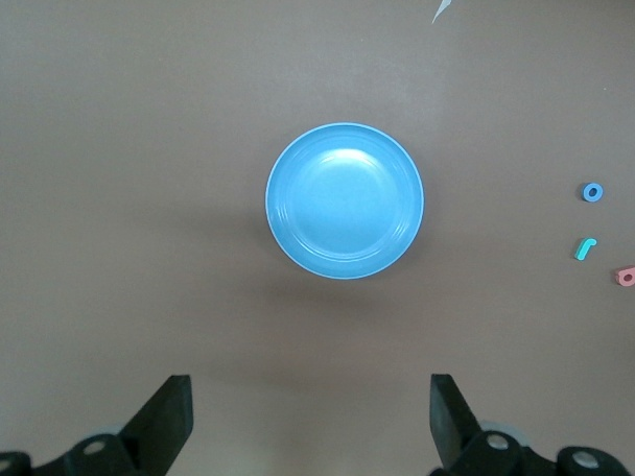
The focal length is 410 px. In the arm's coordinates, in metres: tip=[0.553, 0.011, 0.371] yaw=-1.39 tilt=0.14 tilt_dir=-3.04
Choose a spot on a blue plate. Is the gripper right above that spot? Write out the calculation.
Blue plate: at (345, 200)
Where the gripper would land: (332, 212)
Gap right in the picture ≈ 0.017 m
Gap up in the picture ≈ 0.014 m
Picture right, in the arm's axes = (cos(yaw), sin(yaw)) = (cos(-1.39), sin(-1.39)) = (0.180, -0.984)
Picture up, in the arm's axes = (-sin(yaw), cos(yaw)) = (0.984, 0.180)
Move = gap right * picture right + gap up * picture up = 0.017 * (0.180, -0.984) + 0.014 * (0.984, 0.180) = (0.017, -0.014) m
Target = tip + move = (0.553, 0.011) + (0.017, -0.014) = (0.570, -0.003) m
Distance to move = sqrt(0.017^2 + (-0.014)^2) = 0.022 m
Lined up (within 0.02 m)? 0.022 >= 0.02, so no
